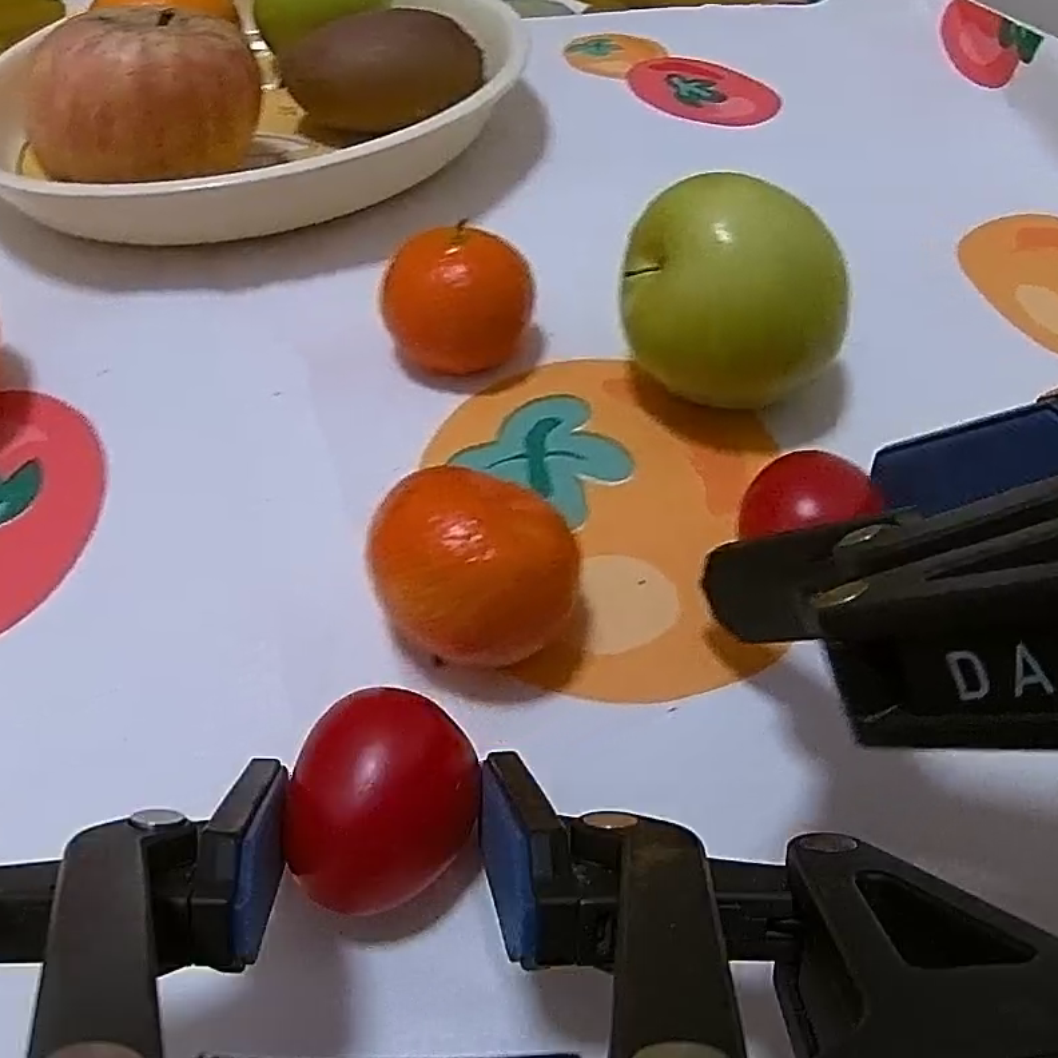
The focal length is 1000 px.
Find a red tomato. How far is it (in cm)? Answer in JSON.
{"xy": [382, 795], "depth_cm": 13.8}
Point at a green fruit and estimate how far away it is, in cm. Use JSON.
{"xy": [731, 265], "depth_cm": 19.9}
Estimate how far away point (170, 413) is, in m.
0.241
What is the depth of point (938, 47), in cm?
36.3
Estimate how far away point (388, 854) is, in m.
0.138
